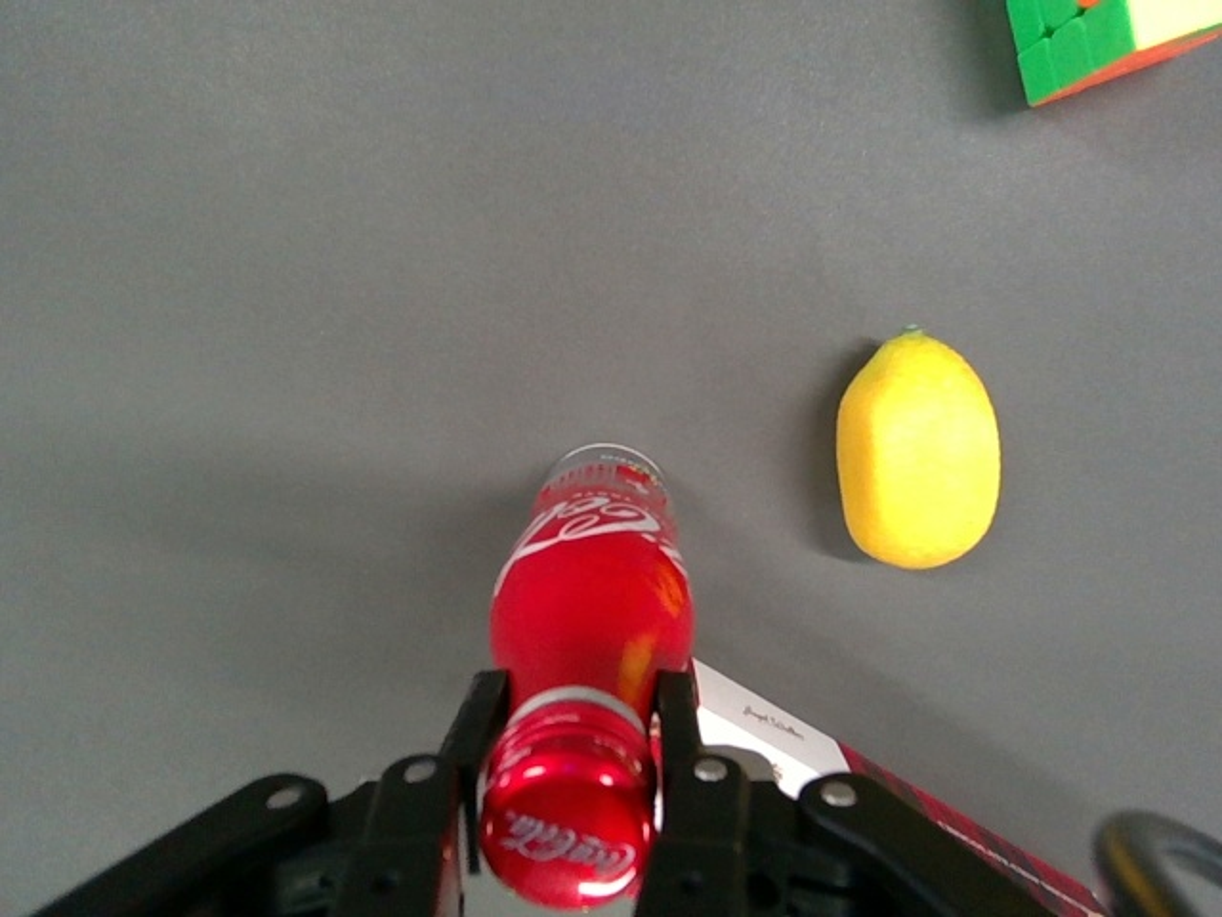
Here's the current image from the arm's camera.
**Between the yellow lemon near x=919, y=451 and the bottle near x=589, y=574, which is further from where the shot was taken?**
the yellow lemon

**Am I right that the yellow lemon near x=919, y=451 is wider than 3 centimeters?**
yes

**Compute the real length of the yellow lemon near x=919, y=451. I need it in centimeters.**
around 8.4 centimeters

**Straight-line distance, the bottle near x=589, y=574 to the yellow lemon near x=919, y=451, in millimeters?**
around 132 millimeters

